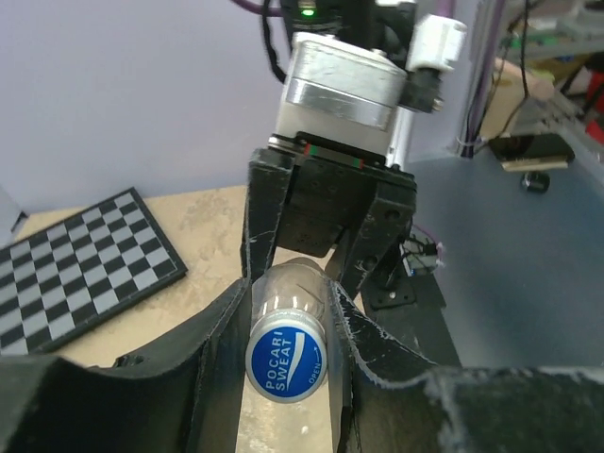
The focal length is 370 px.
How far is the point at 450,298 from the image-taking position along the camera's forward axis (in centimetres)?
56.7

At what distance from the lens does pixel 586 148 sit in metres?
0.767

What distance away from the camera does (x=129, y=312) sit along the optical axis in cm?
61.8

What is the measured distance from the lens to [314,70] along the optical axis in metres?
0.135

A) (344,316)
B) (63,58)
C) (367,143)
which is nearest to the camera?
(344,316)

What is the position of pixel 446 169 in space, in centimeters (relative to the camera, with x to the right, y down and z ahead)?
(29.6, -12.8, 78.3)

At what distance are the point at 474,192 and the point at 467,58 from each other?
253 millimetres

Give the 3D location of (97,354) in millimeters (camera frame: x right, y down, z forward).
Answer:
(-329, 195, 569)

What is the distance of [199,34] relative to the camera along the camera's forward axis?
62.6cm

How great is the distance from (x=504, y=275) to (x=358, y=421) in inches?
23.78

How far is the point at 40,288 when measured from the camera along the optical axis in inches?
25.53

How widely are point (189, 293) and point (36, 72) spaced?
481 mm

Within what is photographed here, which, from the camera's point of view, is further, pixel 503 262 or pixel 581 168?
pixel 581 168

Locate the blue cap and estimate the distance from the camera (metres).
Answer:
(285, 357), 0.126 metres

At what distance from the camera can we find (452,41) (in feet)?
0.452

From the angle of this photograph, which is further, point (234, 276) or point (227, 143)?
point (227, 143)

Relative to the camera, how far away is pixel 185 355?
0.076m

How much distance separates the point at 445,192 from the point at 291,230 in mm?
572
